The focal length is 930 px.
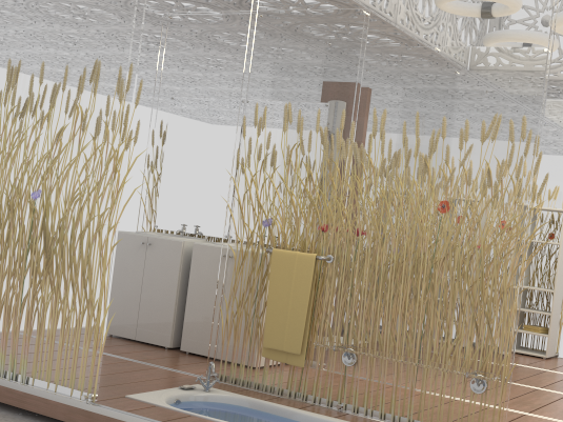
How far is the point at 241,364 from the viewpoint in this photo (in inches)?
221

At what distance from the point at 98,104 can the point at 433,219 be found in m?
1.89

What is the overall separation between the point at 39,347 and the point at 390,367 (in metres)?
1.90

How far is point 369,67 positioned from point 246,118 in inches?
32.9

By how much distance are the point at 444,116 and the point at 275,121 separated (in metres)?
1.04

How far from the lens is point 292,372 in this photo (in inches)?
214

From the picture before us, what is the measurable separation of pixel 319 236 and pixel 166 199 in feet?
7.69

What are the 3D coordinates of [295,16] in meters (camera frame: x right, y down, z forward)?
(0.08, -1.16, 5.60)

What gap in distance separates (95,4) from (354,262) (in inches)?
78.8

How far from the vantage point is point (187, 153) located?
7.39 metres

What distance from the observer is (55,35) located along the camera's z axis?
4840 mm

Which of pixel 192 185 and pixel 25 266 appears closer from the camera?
pixel 25 266

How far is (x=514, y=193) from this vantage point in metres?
4.92

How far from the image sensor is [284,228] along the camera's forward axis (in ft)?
18.2

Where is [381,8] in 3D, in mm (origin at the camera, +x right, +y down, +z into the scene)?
(560, -1140, 5335)

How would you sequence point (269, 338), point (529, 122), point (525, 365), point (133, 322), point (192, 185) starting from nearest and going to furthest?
1. point (529, 122)
2. point (269, 338)
3. point (133, 322)
4. point (192, 185)
5. point (525, 365)

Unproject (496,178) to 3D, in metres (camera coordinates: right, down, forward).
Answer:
(1.11, -0.17, 4.96)

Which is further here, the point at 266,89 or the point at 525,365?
the point at 525,365

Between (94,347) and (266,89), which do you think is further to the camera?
(266,89)

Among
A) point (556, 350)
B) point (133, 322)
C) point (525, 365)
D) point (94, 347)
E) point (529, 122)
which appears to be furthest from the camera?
point (556, 350)

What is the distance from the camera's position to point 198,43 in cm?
744

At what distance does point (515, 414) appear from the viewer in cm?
601

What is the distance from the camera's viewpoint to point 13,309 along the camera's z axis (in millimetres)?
4855
